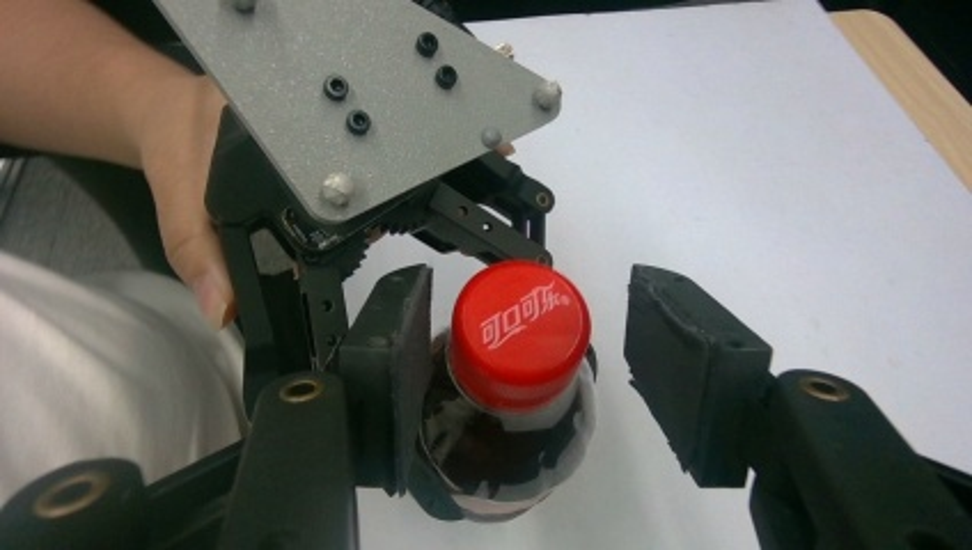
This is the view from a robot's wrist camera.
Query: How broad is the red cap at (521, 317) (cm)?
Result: approximately 2.7 cm
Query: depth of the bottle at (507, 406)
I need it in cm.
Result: approximately 10.7 cm
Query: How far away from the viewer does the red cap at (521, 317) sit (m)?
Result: approximately 0.105 m
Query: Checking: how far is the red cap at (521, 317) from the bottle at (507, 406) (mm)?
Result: approximately 20 mm
